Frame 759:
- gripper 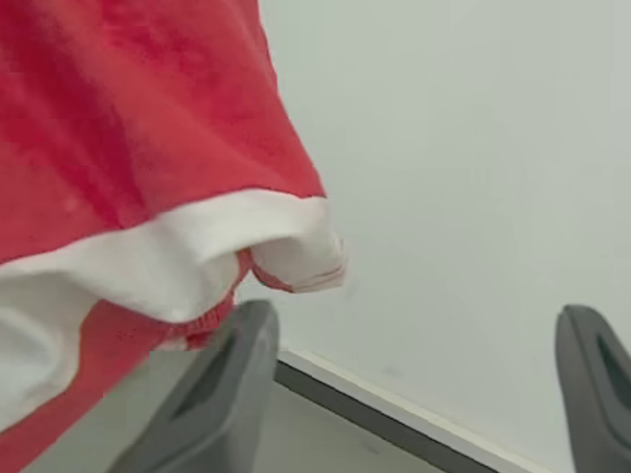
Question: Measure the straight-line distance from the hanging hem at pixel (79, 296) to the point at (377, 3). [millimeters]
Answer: 613 millimeters.

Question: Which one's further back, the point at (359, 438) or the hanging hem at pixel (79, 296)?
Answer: The point at (359, 438).

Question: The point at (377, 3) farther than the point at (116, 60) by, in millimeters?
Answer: 547 millimeters.

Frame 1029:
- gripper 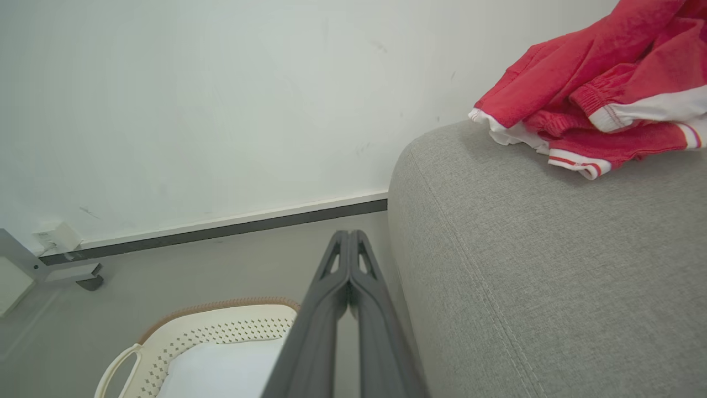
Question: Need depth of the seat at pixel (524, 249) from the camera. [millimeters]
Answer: 222 millimeters.

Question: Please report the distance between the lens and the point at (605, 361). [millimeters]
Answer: 150 millimeters.

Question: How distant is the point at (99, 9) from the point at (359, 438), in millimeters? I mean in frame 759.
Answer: 800 millimeters.

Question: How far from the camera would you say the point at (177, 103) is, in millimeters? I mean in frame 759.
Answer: 194 millimeters.

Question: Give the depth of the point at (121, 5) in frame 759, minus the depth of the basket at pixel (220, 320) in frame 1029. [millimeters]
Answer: -299 millimeters.

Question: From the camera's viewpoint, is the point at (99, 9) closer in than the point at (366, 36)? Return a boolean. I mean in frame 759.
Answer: True

